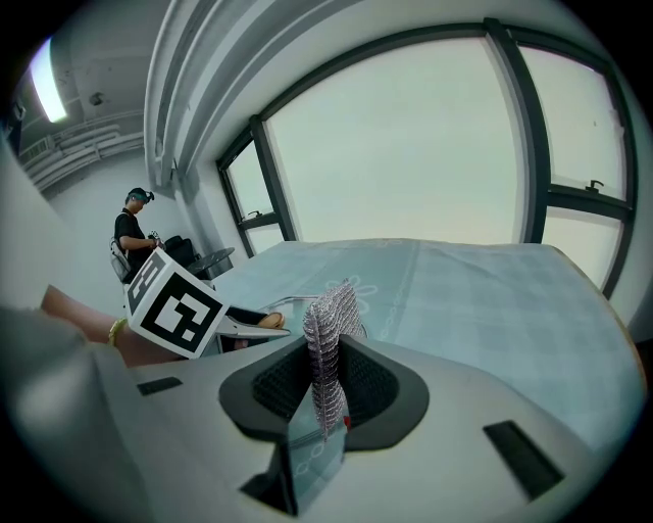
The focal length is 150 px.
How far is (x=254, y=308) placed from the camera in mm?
385

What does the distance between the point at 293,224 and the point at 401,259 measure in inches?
43.47

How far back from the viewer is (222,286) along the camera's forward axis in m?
0.58

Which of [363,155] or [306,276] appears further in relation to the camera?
[363,155]

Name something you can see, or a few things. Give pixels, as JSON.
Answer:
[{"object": "silver mesh scrubber", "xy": [328, 348]}, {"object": "person", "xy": [133, 230]}]

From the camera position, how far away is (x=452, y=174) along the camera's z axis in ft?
1.86

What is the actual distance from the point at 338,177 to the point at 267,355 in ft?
3.45

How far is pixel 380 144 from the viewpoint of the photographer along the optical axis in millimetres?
698

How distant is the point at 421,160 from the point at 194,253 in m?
3.01

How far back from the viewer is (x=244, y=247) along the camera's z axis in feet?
6.42

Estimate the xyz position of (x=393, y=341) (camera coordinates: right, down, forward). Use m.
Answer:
(0.107, 0.128, 0.217)

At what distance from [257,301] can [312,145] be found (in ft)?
3.42

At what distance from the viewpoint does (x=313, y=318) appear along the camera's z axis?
3.49 inches

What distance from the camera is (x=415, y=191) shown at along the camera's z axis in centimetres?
71.5

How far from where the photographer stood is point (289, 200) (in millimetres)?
1263

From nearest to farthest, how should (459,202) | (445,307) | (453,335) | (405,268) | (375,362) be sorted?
1. (375,362)
2. (453,335)
3. (445,307)
4. (405,268)
5. (459,202)

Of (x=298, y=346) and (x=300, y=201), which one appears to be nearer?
(x=298, y=346)

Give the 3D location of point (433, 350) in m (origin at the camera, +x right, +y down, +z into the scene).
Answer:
(0.157, 0.132, 0.181)
